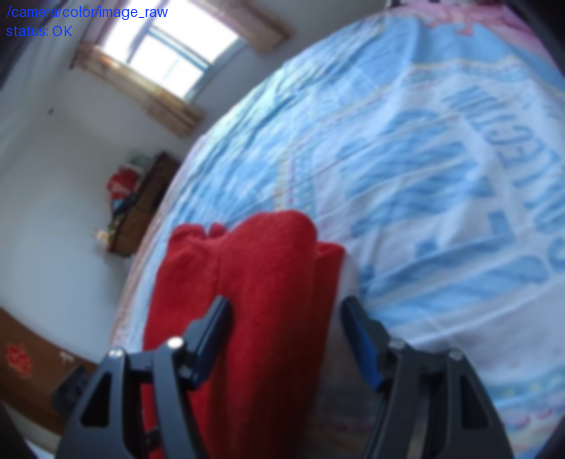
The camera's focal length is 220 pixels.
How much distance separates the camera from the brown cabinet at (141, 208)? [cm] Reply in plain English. Roughly 171.0 cm from the viewpoint.
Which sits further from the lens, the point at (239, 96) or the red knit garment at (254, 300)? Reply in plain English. It's the point at (239, 96).
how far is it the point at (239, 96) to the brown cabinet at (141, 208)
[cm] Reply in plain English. Approximately 136.3 cm.
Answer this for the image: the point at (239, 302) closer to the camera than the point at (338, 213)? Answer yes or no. yes
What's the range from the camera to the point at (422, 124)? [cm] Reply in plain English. That's 11.1 cm.
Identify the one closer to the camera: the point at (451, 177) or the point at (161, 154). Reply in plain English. The point at (451, 177) is nearer the lens.
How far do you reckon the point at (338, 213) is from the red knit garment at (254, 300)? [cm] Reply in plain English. My estimate is 7.4 cm.
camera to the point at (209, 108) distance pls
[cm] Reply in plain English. Approximately 166.2 cm.
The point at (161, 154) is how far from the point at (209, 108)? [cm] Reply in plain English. It comes to 79.6 cm.
